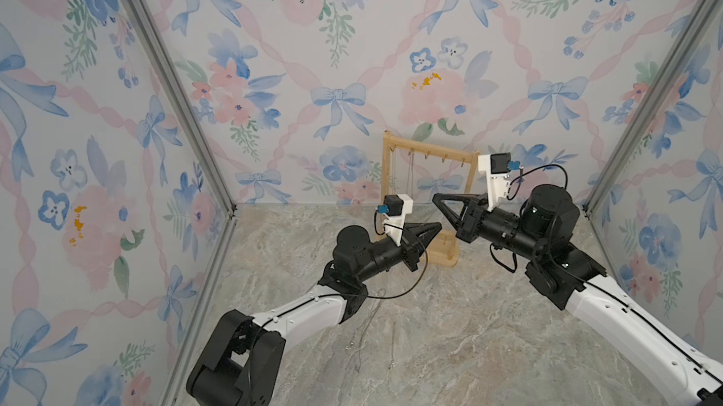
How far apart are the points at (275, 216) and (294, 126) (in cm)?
30.5
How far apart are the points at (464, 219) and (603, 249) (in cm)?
78.1
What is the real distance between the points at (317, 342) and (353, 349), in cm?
9.3
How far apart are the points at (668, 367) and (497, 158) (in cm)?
36.1
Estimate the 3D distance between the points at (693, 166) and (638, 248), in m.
0.271
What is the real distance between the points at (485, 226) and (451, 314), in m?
0.431
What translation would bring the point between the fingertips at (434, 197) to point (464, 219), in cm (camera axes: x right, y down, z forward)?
4.6, 4.2, -4.2
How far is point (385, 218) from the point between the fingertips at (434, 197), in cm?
9.5
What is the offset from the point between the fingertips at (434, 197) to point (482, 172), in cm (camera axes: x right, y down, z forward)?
6.8, -3.2, -7.1
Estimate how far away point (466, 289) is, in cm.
103.9
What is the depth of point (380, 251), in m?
0.716
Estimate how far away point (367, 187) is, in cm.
121.9
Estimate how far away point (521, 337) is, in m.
0.951
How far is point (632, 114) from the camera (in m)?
1.013
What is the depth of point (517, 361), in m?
0.911
